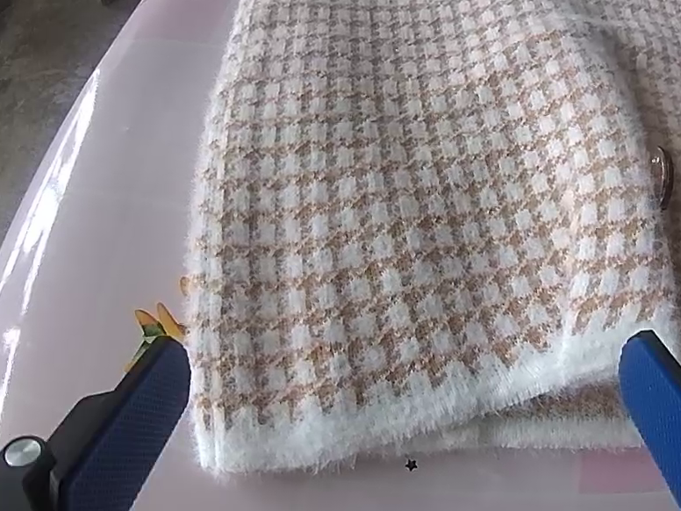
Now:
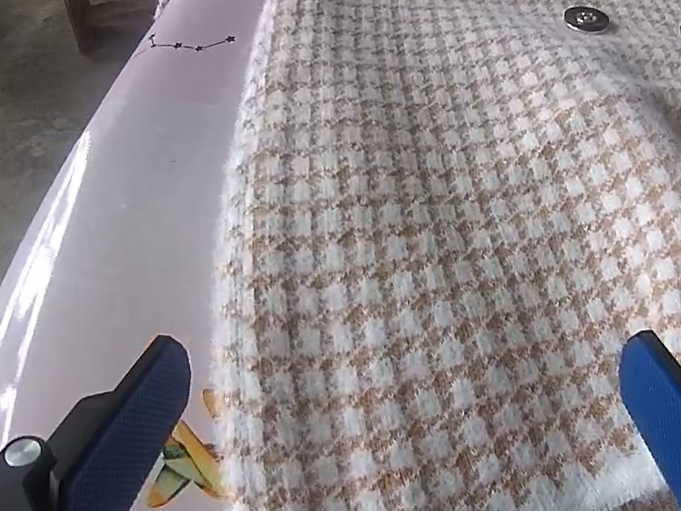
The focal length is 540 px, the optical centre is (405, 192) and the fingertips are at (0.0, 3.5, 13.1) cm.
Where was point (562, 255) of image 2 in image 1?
[497, 170]
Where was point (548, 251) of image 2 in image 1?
[483, 166]
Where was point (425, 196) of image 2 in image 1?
[377, 115]
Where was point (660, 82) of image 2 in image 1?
[617, 22]
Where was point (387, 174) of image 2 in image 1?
[345, 97]
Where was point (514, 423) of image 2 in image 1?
[435, 312]
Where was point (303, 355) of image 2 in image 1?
[260, 245]
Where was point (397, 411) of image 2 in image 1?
[332, 293]
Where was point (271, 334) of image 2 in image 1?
[234, 226]
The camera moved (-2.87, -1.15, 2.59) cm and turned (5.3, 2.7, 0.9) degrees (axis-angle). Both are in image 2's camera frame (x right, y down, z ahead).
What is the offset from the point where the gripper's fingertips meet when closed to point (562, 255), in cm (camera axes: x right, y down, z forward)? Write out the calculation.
In image 1: (497, 170)
Lens distortion: small
With the camera's turn undone = (497, 170) rotated by (-5.3, -2.7, -0.9) degrees = (471, 219)
Parallax in x = 471 − 562 = -91 px
Pixels from centre = 471 − 405 = 66 px
Depth = (focal length × move right − pixels from centre × move ahead) ÷ parallax = (540 × (-2.87) − 66 × 2.59) ÷ (-91) = (-1549.8 − 170.94) ÷ (-91) = -1720.74 ÷ (-91) = 18.9 cm
Right of the camera ≈ 5.7 cm
Down from the camera ≈ 2.3 cm
Offset = (right, down, depth) − fingertips = (5.7, 2.3, 18.9) − (0.0, 3.5, 13.1) = (5.7, -1.2, 5.8) cm
Would closing now pinch that exact spot? no
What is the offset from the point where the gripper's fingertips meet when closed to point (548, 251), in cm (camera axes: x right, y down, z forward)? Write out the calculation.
In image 1: (483, 166)
Lens distortion: small
With the camera's turn undone = (483, 166) rotated by (-5.3, -2.7, -0.9) degrees = (457, 215)
Parallax in x = 457 − 548 = -91 px
Pixels from centre = 457 − 405 = 52 px
Depth = (focal length × move right − pixels from centre × move ahead) ÷ parallax = (540 × (-2.87) − 52 × 2.59) ÷ (-91) = (-1549.8 − 134.68) ÷ (-91) = -1684.48 ÷ (-91) = 18.5 cm
Right of the camera = (x − centre x) × depth ÷ focal length = (548 − 405) × 18.5 ÷ 540 = 4.9 cm
Down from the camera = (y − centre y) × depth ÷ focal length = (251 − 192) × 18.5 ÷ 540 = 2.0 cm
Offset = (right, down, depth) − fingertips = (4.9, 2.0, 18.5) − (0.0, 3.5, 13.1) = (4.9, -1.5, 5.4) cm
Would closing now pinch that exact spot? no
